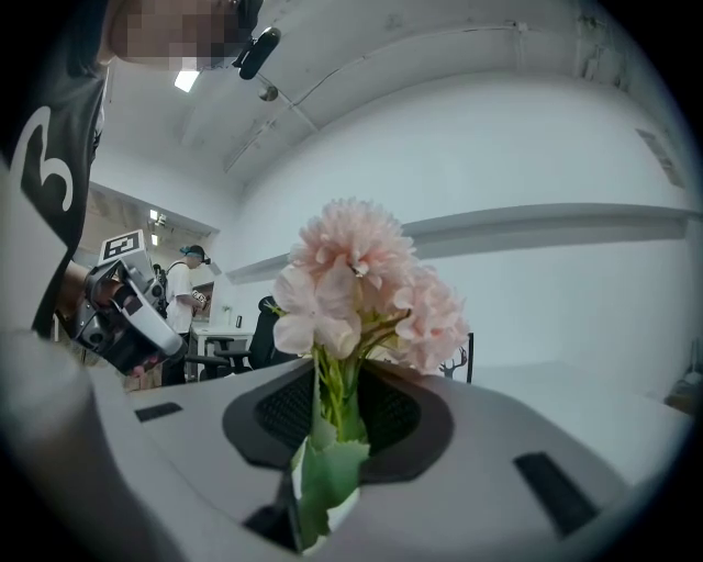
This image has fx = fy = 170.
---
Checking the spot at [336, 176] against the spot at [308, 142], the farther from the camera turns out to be the spot at [308, 142].
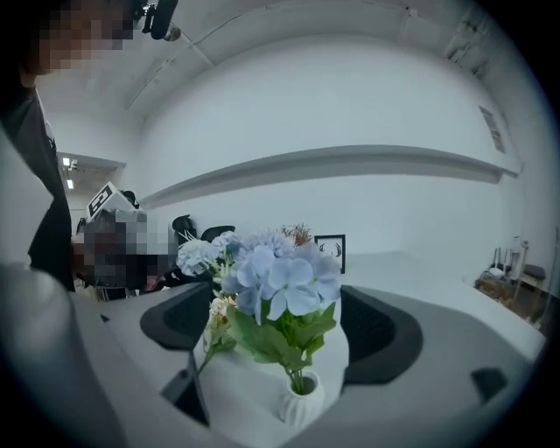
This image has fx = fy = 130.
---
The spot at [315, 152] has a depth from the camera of 3ft.
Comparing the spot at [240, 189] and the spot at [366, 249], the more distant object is the spot at [240, 189].
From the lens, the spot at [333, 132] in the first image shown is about 4ft away.
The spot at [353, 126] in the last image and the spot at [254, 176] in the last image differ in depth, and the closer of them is the spot at [353, 126] in the last image.
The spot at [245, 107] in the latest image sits 3ft from the camera.
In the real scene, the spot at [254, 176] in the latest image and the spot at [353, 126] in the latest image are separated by 3ft, point to point.
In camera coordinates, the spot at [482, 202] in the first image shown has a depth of 2ft.
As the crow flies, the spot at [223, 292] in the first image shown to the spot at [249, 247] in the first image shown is 3ft.
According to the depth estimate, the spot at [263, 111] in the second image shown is 3ft from the camera.
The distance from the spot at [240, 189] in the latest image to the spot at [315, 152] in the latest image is 2ft.
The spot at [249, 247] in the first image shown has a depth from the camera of 6ft.
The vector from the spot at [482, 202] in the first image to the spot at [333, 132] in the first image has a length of 5ft.
